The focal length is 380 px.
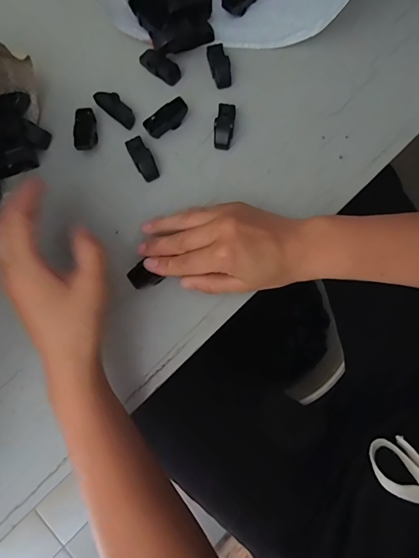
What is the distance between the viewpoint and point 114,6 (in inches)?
14.93

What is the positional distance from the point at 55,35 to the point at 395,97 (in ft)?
1.207

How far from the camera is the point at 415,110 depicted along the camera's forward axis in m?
0.376

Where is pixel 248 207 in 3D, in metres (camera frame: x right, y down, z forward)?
(0.034, -0.063, 0.331)

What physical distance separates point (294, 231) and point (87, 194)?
0.207m

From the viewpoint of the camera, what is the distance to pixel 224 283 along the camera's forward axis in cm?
32.2

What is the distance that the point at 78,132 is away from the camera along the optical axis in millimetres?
370

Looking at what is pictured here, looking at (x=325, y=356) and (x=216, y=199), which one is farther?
(x=325, y=356)

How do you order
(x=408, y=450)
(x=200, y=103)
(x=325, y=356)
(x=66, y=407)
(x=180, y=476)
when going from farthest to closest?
(x=325, y=356), (x=180, y=476), (x=200, y=103), (x=408, y=450), (x=66, y=407)

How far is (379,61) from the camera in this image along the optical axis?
1.266ft

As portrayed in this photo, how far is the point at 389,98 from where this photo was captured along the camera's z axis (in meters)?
0.378

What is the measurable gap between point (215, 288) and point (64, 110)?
0.813ft

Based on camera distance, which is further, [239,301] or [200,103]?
[200,103]

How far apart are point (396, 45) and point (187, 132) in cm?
23.9

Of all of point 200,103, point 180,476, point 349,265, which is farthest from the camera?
point 180,476

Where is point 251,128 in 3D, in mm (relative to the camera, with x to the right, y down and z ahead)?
(42, -151, 375)

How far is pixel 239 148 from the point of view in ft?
1.235

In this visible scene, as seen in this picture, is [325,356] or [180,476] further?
[325,356]

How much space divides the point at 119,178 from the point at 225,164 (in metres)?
0.107

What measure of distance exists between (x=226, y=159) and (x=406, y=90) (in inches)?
7.80

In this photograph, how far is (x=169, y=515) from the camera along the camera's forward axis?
275mm

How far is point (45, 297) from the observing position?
0.265 metres

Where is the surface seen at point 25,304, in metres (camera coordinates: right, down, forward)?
(-0.127, 0.017, 0.267)
